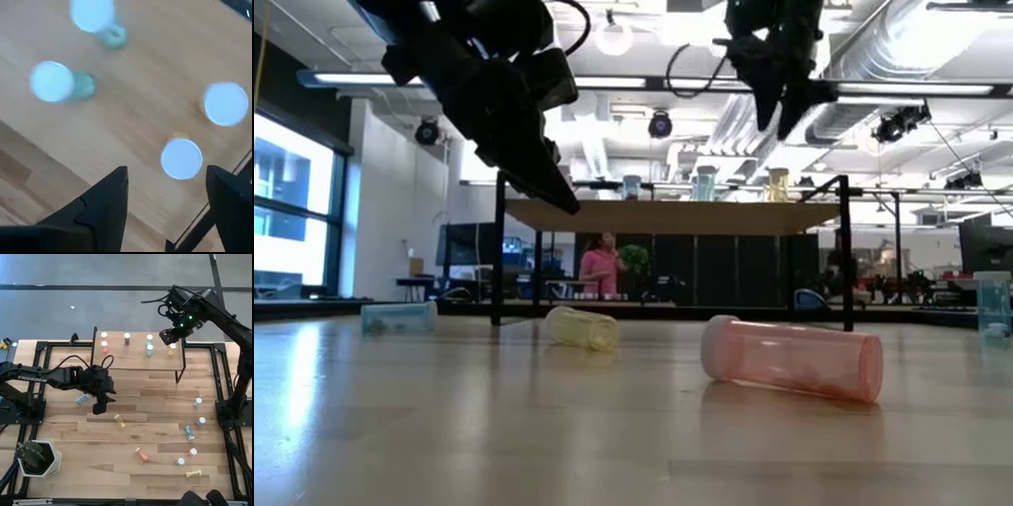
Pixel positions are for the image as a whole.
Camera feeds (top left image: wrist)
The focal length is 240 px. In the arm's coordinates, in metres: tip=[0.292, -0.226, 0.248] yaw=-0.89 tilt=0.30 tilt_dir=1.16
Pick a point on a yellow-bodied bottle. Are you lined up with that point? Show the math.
Yellow-bodied bottle: pixel (182, 158)
Spot straight below the gripper: (175, 156)
Gap right in the image ≈ 0.005 m
Gap up in the image ≈ -0.002 m
Image right, in the arm's axes = (cos(yaw), sin(yaw)) = (cos(-0.89), sin(-0.89)) = (0.629, -0.777)
Image up, in the arm's axes = (-sin(yaw), cos(yaw)) = (0.777, 0.629)
Move = gap right × image right + gap up × image up = 0.005 × (0.629, -0.777) + (-0.002) × (0.777, 0.629) = (0.002, -0.005) m
Goal = tip + move = (0.292, -0.226) + (0.002, -0.005) = (0.294, -0.231) m
Length of the move = √(0.002² + (-0.005)²) = 0.005 m
Lined up (within 0.02 m)? 0.005 < 0.02, so yes
